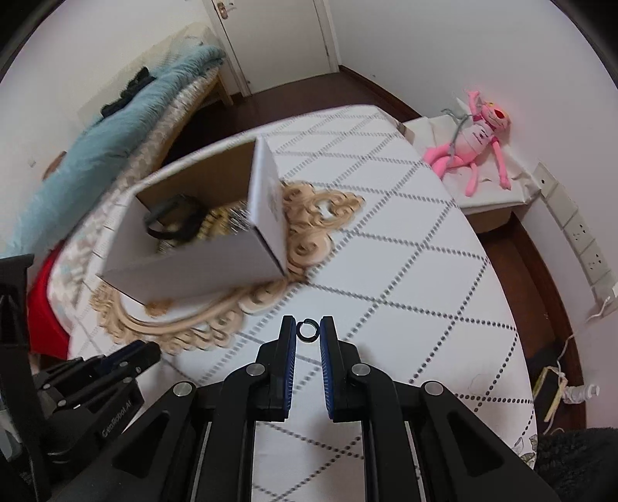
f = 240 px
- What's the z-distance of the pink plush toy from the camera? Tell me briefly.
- Depth: 48.7cm.
